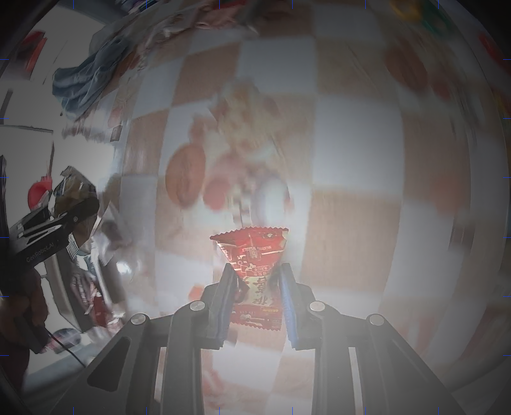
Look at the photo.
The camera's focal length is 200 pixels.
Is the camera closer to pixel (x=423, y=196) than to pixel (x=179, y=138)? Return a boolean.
True

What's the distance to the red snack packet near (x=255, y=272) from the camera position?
4.1 in

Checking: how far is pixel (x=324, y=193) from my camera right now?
4.5 in

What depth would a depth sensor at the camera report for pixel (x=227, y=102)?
5.0 in

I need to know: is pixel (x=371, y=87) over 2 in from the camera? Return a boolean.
True

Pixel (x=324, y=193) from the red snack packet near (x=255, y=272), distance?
2.4 in

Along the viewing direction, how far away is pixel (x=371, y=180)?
4.1 in

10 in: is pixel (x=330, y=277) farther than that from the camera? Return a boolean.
False

